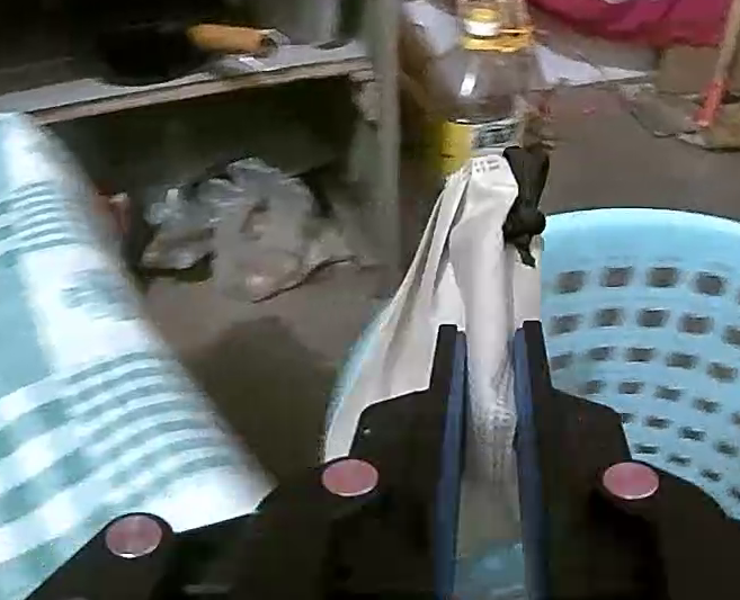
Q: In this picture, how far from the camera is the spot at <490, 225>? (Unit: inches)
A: Approx. 5.1 in
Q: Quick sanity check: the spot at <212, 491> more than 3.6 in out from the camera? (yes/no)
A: Yes
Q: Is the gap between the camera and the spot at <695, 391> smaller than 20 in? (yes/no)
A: Yes
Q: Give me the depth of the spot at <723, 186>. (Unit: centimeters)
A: Approx. 121.0 cm
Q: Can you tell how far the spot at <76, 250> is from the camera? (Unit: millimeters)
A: Approx. 313 mm
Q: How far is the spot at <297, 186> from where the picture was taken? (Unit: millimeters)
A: Approx. 935 mm
